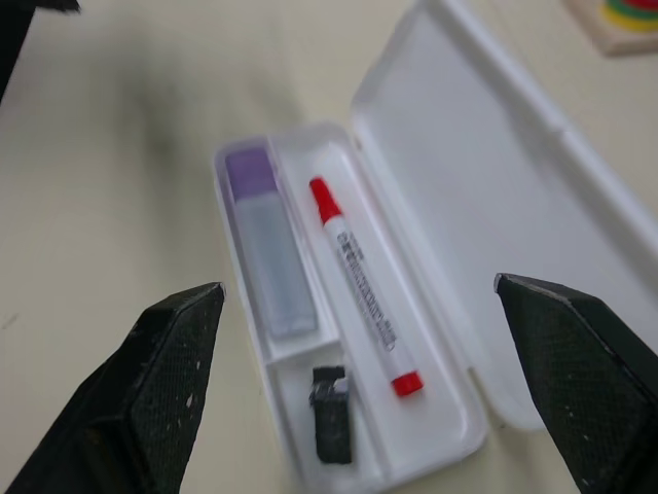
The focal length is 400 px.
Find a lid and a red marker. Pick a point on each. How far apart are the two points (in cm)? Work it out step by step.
Lid: at (487, 179), depth: about 18.1 cm
Red marker: at (398, 364), depth: about 19.4 cm
Gap across the image: about 9.5 cm
Depth gap = 19.4 - 18.1 = 1.3 cm
Distance = sqrt(gap across the image^2 + depth gap^2) = sqrt(9.5^2 + 1.3^2) = 9.6 cm
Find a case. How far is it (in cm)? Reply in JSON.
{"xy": [465, 182], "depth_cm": 19.2}
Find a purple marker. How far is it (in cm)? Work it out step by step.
Pixel: (275, 270)
Opposite edges: (242, 248), (293, 237)
Apparent size = sqrt((293 - 242)^2 + (248 - 237)^2) = 52 px
Actual size: about 2.9 cm
Depth = focal length * actual size / apparent size = 400 * 2.9 / 52 = 22.3 cm
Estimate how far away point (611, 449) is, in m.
0.06
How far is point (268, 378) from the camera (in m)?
0.20
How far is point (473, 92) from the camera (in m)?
0.18
